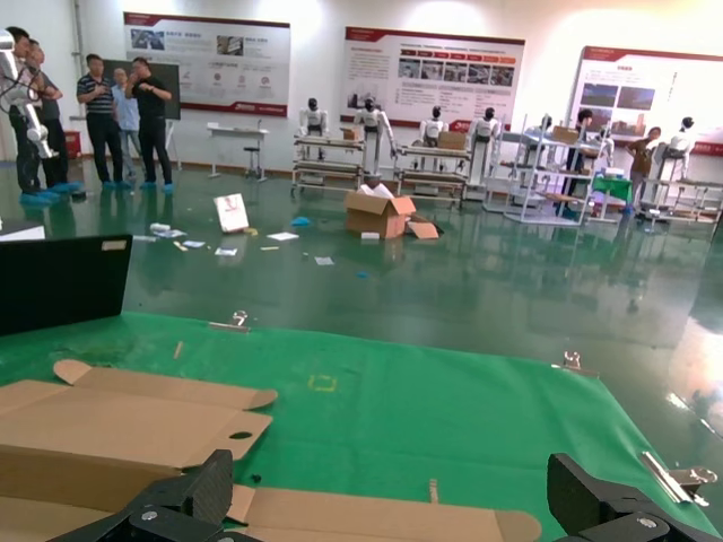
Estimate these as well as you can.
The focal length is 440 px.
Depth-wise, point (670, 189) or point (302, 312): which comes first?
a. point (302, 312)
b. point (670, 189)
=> a.
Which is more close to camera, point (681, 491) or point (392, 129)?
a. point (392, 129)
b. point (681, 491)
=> b.
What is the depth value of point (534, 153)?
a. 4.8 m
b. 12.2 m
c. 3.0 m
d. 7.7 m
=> a.
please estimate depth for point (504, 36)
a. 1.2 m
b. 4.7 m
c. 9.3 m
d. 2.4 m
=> b.
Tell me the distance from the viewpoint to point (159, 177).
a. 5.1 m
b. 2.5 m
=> a.
